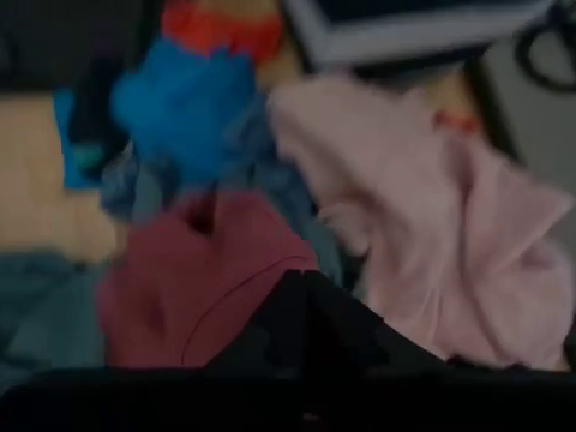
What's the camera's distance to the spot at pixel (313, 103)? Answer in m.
0.377 m
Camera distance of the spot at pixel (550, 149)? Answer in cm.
136.6 cm
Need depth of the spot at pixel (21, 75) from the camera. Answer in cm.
43.5 cm
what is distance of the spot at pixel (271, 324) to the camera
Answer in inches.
2.8 in
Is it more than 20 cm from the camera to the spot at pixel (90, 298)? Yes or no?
yes
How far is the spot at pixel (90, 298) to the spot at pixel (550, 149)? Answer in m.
1.506 m
